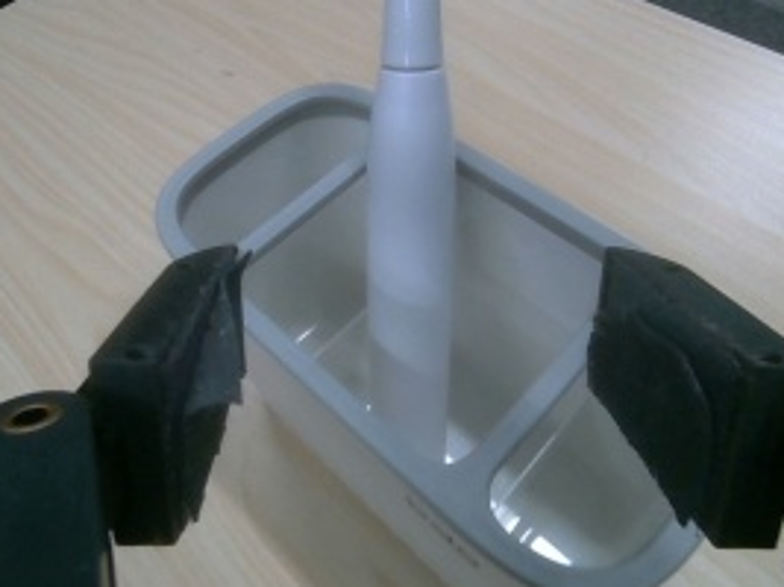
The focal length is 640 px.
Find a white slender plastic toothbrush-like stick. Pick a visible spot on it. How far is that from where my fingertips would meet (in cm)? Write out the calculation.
Where the fingertips would meet: pixel (410, 283), depth ≈ 11.2 cm
White slender plastic toothbrush-like stick: pixel (409, 233), depth ≈ 16.5 cm
Ahead = object depth - fingertip depth = 16.5 - 11.2 = 5.3 cm
Right of the fingertips ≈ 0.4 cm
Down from the fingertips ≈ -1.0 cm
Distance = √(ahead² + right² + down²) = √(5.3² + 0.4² + (-1.0)²) = 5.4 cm
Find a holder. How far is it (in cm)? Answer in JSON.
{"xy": [327, 189], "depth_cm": 17.2}
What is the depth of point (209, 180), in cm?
18.2
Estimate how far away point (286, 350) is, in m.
0.143
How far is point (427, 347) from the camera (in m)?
0.177
